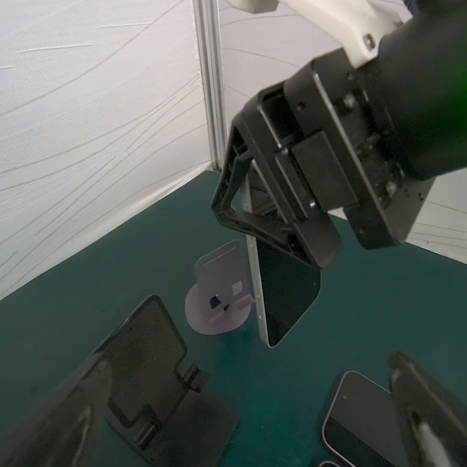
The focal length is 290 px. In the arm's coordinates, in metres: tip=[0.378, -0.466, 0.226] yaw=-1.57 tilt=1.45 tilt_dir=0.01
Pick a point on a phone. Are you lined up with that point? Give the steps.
Phone: pixel (287, 298)
Where the gripper would land, going straight down: below the image
Gap right in the image ≈ 0.025 m
Gap up in the image ≈ 0.083 m
Image right, in the arm's axes = (cos(yaw), sin(yaw)) = (cos(-1.57), sin(-1.57)) = (0.001, -1.000)
Image up, in the arm's axes = (-sin(yaw), cos(yaw)) = (1.000, 0.001)
Move = gap right × image right + gap up × image up = 0.025 × (0.001, -1.000) + 0.083 × (1.000, 0.001) = (0.083, -0.025) m
Goal = tip + move = (0.378, -0.466) + (0.083, -0.025) = (0.461, -0.491) m
Distance to move = √(0.083² + (-0.025)²) = 0.087 m
Lined up (within 0.02 m)? 0.087 ≥ 0.02, so no
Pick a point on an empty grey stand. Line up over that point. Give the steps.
Empty grey stand: pixel (219, 275)
Where the gripper would land, going straight down: below the image
Gap right in the image ≈ -0.034 m
Gap up in the image ≈ 0.170 m
Image right, in the arm's axes = (cos(yaw), sin(yaw)) = (cos(-1.57), sin(-1.57)) = (0.001, -1.000)
Image up, in the arm's axes = (-sin(yaw), cos(yaw)) = (1.000, 0.001)
Move = gap right × image right + gap up × image up = -0.034 × (0.001, -1.000) + 0.170 × (1.000, 0.001) = (0.170, 0.034) m
Goal = tip + move = (0.378, -0.466) + (0.170, 0.034) = (0.548, -0.432) m
Distance to move = √(0.170² + 0.034²) = 0.173 m
Lined up before the move (within 0.02 m)? 0.173 ≥ 0.02, so no
